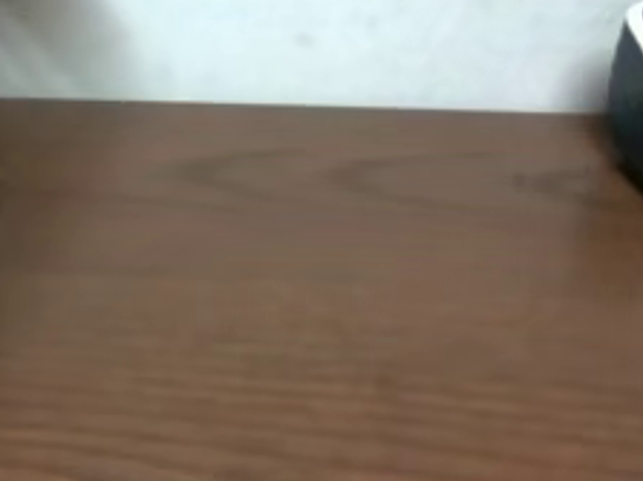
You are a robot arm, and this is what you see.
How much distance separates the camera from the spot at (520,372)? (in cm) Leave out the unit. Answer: 39.6
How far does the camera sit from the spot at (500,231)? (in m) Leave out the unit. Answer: 0.494
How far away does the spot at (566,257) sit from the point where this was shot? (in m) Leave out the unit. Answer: 0.476
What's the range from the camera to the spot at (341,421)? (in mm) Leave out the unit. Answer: 361
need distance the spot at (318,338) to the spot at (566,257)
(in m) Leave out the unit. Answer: 0.144
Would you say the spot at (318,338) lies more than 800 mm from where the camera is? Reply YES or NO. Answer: NO.
